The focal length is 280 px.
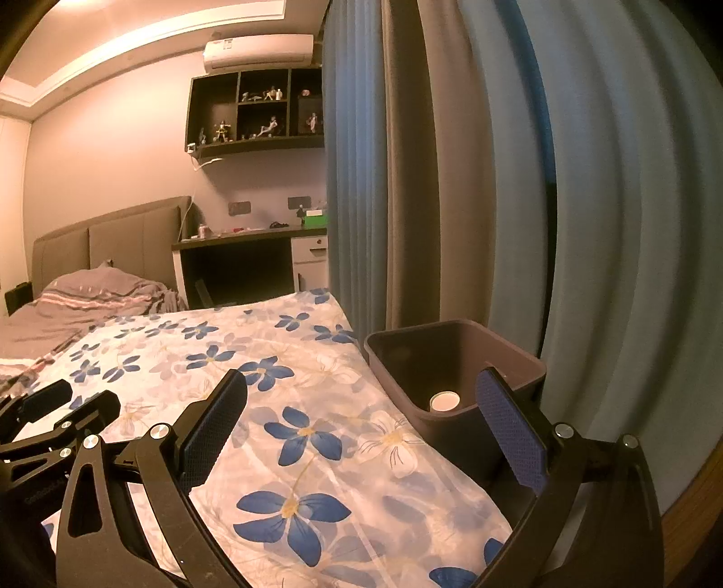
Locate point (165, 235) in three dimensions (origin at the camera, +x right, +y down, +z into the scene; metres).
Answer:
(-1.306, -0.404, 1.514)

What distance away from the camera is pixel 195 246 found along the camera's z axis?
1360 mm

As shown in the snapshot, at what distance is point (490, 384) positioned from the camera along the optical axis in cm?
9.4

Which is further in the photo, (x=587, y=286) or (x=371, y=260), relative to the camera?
(x=371, y=260)

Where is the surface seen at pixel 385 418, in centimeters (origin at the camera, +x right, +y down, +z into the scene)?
(3.1, 15.1, 32.1)

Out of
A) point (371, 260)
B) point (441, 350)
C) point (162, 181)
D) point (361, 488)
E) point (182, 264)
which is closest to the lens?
point (361, 488)

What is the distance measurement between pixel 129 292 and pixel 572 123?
2.00 meters

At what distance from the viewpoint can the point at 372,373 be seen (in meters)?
0.43

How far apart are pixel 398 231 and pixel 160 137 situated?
2145 millimetres

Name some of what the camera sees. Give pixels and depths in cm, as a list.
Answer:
- bedspread (270,407): 35.0 cm
- curtains (565,225): 28.2 cm
- bin (456,343): 52.6 cm

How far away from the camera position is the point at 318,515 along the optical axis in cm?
19.4

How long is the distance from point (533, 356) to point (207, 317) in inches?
29.21

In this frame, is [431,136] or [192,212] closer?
[431,136]

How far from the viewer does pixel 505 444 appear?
0.08 meters

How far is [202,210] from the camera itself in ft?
5.84

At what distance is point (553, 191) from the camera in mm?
312

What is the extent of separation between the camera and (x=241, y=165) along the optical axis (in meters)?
1.78

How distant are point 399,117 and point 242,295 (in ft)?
5.09
